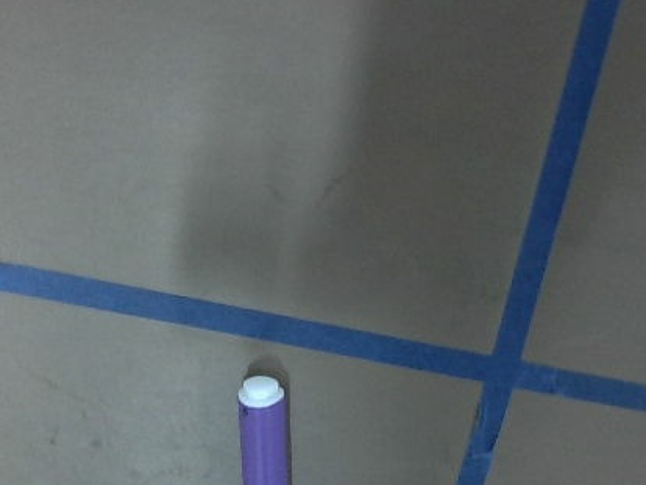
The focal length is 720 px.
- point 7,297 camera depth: 0.24 metres
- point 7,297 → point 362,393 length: 0.12 metres
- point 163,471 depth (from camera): 0.25 metres
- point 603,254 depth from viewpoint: 0.24 metres
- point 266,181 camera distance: 0.23 metres
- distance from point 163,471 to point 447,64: 0.17 metres
